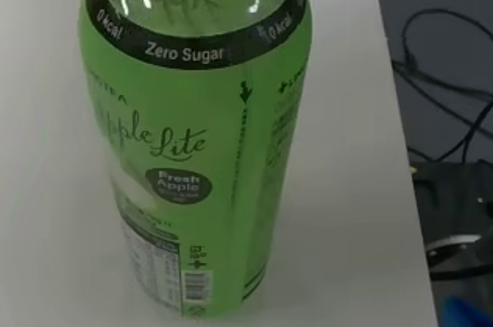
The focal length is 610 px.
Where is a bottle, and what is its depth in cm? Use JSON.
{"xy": [194, 49], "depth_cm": 14.2}
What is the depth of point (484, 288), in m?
0.657
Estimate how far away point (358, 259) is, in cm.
29.6
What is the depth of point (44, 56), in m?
0.366
